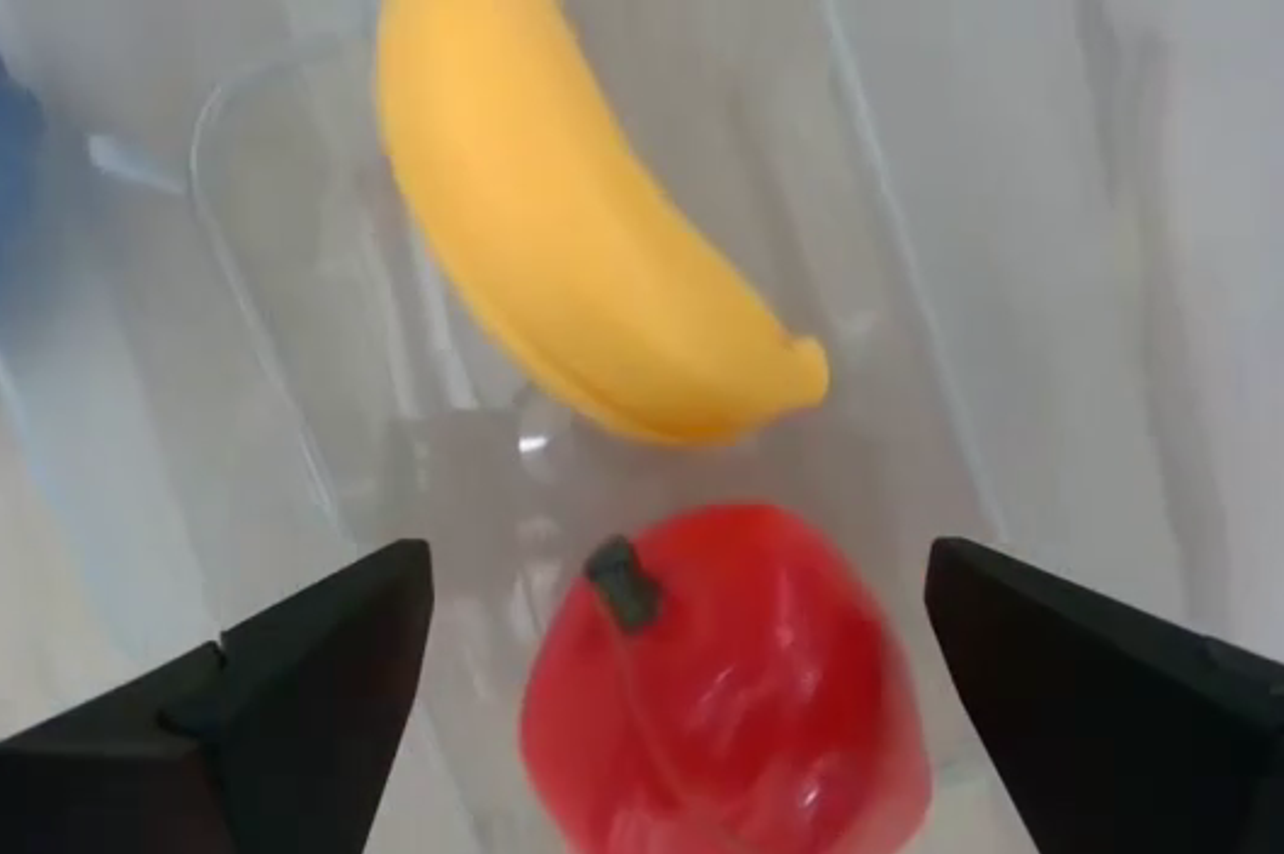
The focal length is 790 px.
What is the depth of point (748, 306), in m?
0.107
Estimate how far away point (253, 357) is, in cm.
13.7
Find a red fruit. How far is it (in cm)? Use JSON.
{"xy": [719, 685], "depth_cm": 9.0}
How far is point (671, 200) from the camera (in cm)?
13.3
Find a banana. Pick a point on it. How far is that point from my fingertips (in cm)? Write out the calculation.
Where the fingertips would meet: at (688, 581), depth ≈ 11.0 cm
Banana: at (571, 231), depth ≈ 10.1 cm
Ahead = object depth − fingertip depth = 10.1 − 11.0 = -0.9 cm
Right of the fingertips ≈ -1.6 cm
Down from the fingertips ≈ -4.6 cm
Total distance = √(ahead² + right² + down²) = √((-0.9)² + (-1.6)² + (-4.6)²) = 5.0 cm
